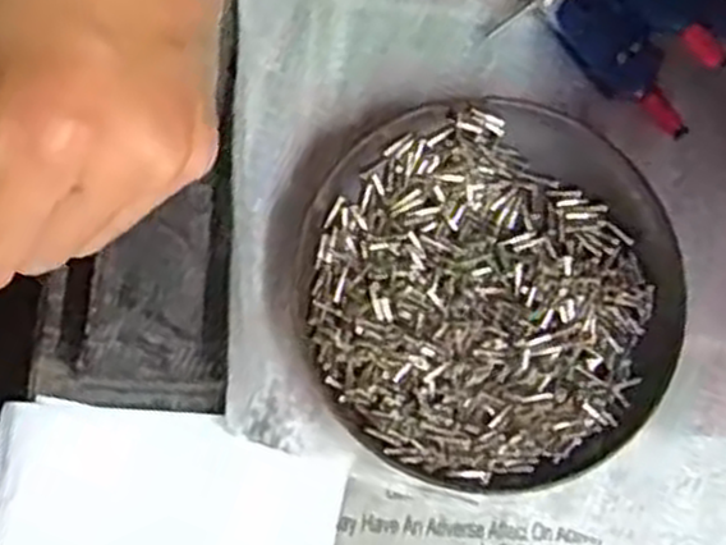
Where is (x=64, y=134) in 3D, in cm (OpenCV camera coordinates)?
(-5.9, -2.7, 20.0)

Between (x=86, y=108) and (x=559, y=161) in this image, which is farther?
(x=559, y=161)

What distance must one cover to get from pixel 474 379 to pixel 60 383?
12.3 centimetres

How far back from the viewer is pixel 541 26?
33.5 centimetres

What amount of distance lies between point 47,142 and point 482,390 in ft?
0.50

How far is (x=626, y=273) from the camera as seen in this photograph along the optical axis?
312 millimetres

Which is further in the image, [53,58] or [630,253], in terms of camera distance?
[630,253]

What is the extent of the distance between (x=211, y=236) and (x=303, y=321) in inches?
1.48

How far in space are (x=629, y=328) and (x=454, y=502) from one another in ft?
0.25

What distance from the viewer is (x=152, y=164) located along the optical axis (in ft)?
0.72

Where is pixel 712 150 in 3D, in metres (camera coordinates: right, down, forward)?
(0.118, -0.041, 0.332)

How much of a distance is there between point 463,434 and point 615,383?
0.05m

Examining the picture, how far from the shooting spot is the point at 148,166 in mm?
219

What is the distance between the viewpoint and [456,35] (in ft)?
1.10

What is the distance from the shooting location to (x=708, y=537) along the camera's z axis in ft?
1.02

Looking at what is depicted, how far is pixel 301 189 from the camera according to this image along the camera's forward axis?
0.31 meters

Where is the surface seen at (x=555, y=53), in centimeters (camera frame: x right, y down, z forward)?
(6.5, -7.4, 33.5)

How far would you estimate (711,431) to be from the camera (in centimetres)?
31.8

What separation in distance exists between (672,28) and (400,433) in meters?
0.16

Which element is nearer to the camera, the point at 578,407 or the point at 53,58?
the point at 53,58

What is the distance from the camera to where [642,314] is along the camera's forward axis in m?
0.31
